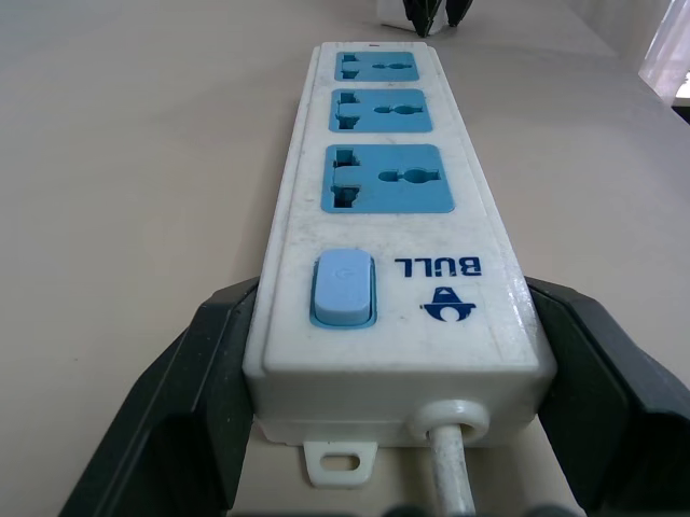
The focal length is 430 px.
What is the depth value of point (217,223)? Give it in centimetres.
14.5 centimetres.
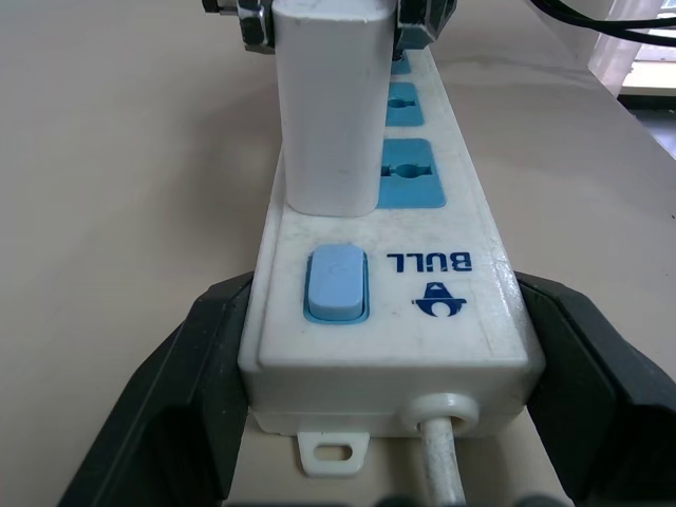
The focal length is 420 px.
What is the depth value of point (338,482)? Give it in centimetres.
9.0 centimetres.
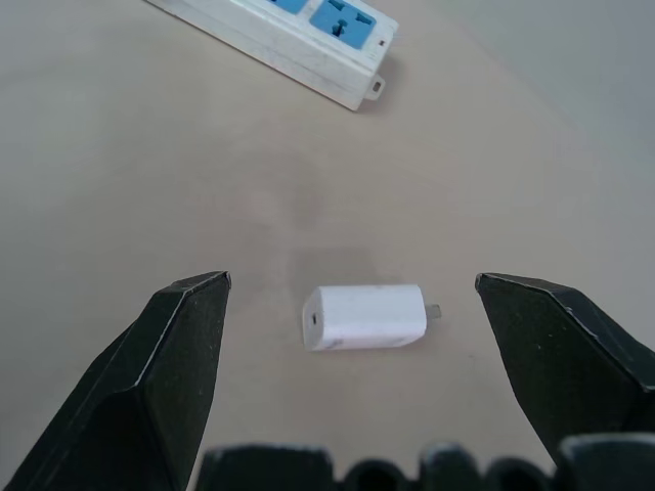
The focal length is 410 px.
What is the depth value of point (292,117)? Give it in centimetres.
23.6 centimetres.
